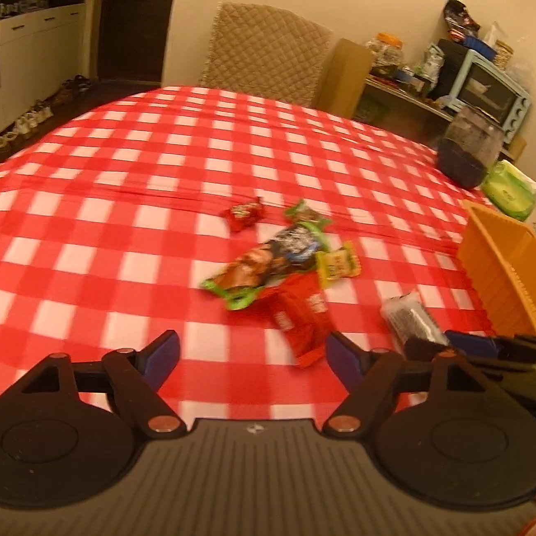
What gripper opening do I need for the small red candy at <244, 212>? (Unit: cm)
2.2 cm.

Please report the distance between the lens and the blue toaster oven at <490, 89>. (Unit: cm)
86.4 cm.

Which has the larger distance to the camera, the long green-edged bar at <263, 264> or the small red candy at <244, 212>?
The small red candy.

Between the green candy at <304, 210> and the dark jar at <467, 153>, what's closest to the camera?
The green candy.

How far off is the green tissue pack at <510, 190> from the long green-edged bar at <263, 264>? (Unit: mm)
656 mm.

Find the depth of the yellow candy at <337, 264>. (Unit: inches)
9.8 in.

